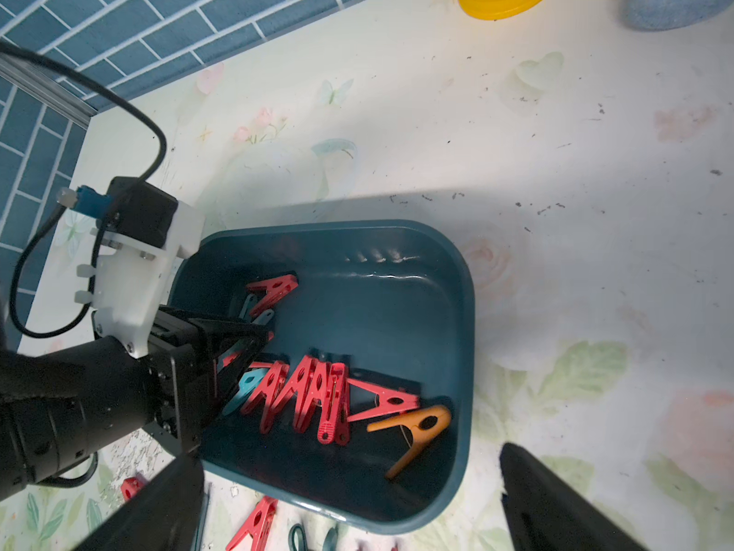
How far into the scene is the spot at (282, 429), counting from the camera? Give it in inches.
about 9.9 inches
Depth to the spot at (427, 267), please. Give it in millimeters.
about 240 millimeters
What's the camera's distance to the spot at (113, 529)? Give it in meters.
about 0.061 meters
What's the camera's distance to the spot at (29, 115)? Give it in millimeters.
about 509 millimeters
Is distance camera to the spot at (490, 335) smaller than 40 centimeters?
yes
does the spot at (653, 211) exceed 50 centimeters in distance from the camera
no
